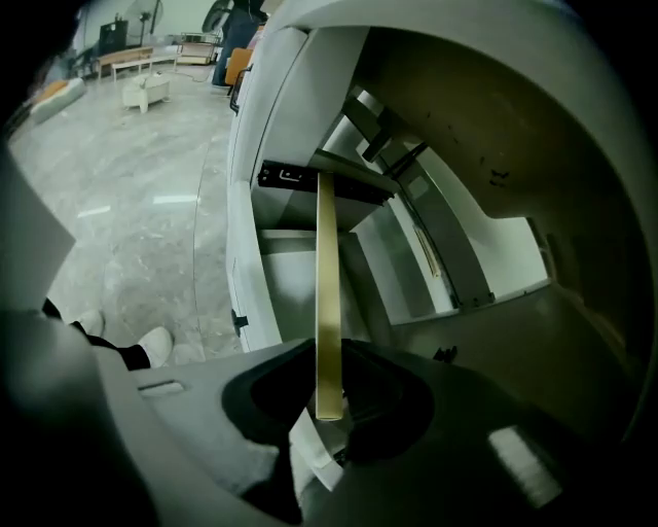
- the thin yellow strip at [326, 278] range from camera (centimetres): 10.6
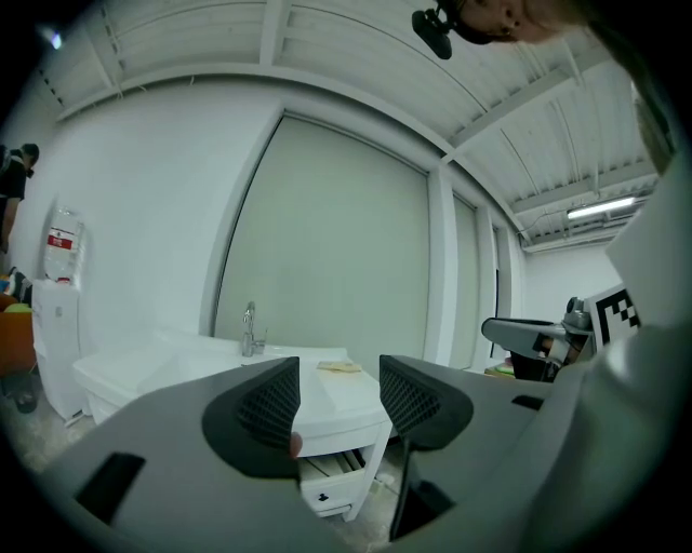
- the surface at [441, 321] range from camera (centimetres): 119.0
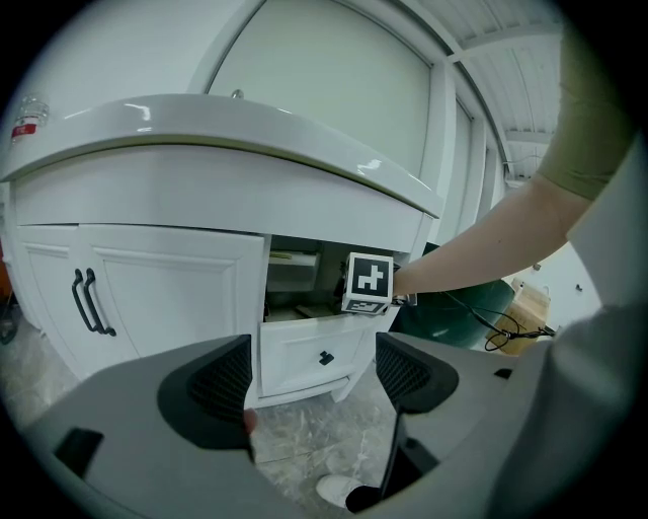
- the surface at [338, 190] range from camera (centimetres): 18.3
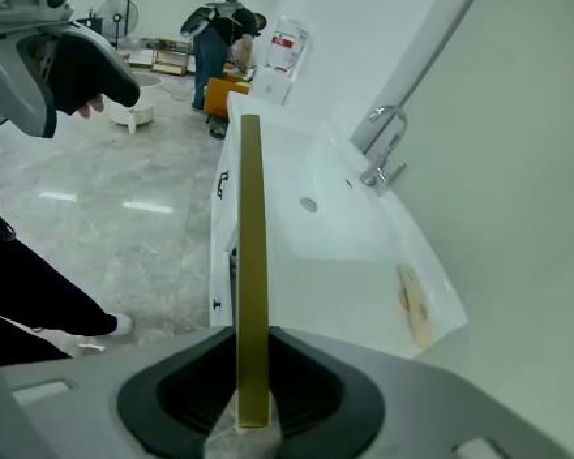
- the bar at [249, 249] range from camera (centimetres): 10.9
